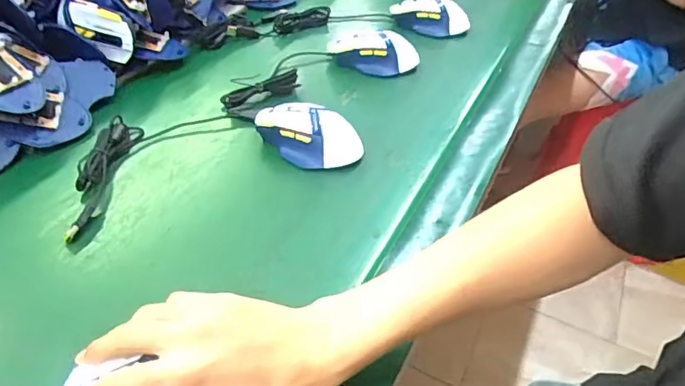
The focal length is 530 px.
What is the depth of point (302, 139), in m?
0.540
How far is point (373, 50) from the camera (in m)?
0.682
